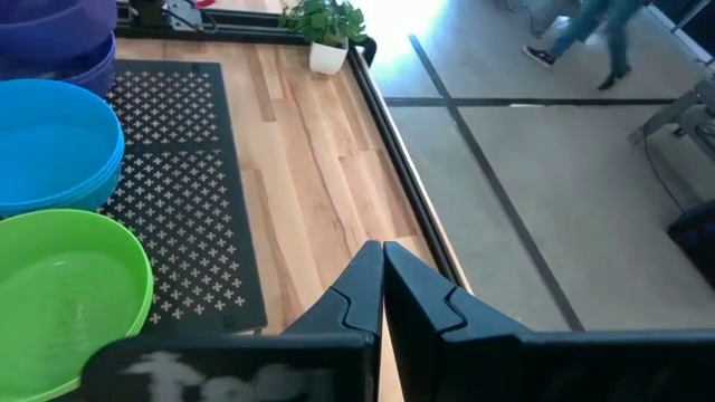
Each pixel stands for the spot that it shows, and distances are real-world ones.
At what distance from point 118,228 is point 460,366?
0.888ft

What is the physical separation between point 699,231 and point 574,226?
0.739 metres

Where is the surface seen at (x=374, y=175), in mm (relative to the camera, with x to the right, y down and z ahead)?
(30, -41, 621)

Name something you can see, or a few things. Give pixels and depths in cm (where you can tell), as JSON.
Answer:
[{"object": "purple bowl", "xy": [57, 28]}, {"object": "plant", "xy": [324, 22], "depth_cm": 60.7}]

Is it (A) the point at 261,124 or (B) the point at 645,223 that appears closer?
(A) the point at 261,124

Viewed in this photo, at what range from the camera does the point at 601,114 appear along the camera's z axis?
2689 mm

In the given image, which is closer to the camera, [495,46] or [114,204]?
[114,204]

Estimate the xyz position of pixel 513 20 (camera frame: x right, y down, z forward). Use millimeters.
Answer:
(1341, -1537, 3105)

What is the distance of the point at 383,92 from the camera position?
6.914 feet

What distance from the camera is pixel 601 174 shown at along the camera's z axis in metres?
2.283

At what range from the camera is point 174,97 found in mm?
396

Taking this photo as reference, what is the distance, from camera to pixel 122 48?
60.5cm

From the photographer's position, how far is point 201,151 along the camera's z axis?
0.371 m

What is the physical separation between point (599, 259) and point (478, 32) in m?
1.893

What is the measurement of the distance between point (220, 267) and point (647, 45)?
4.798m

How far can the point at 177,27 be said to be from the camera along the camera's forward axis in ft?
2.100

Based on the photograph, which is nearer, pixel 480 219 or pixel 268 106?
pixel 268 106

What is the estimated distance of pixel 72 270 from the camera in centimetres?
26.3
